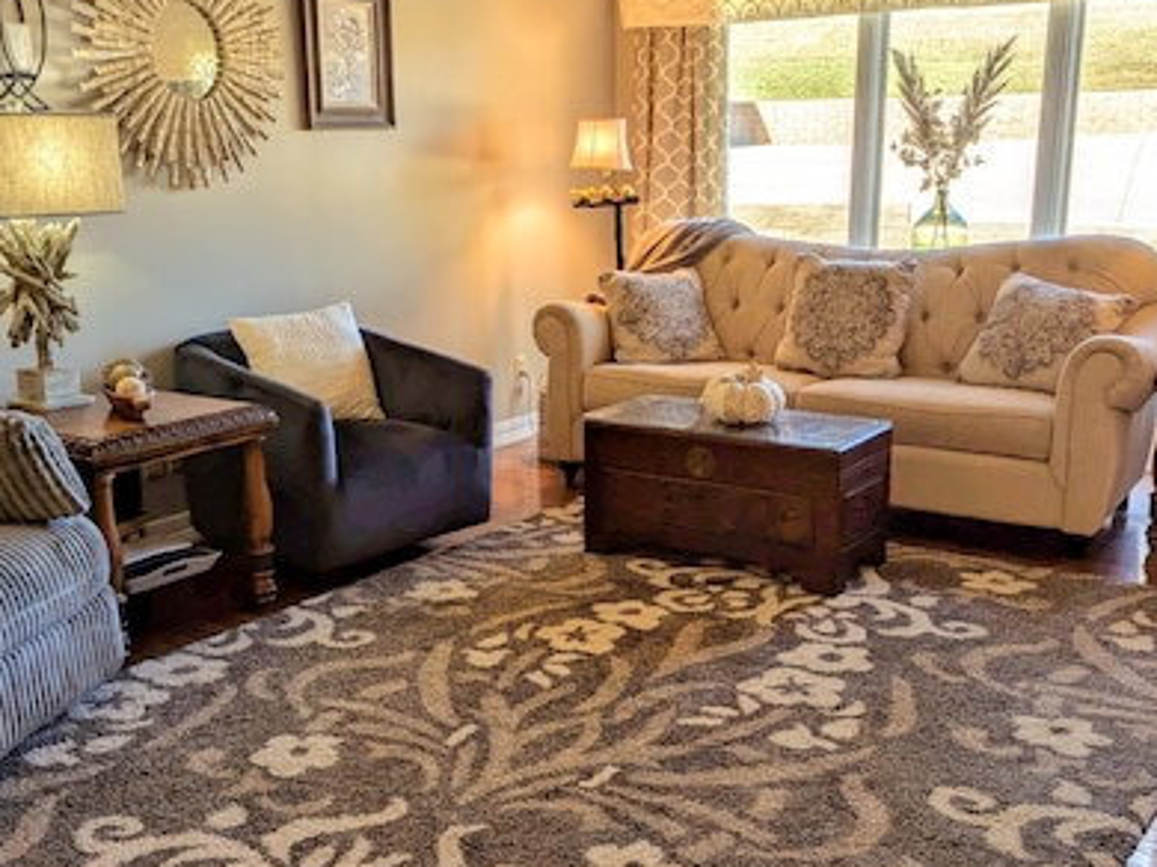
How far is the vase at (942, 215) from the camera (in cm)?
560.5
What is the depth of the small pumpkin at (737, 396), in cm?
393.6
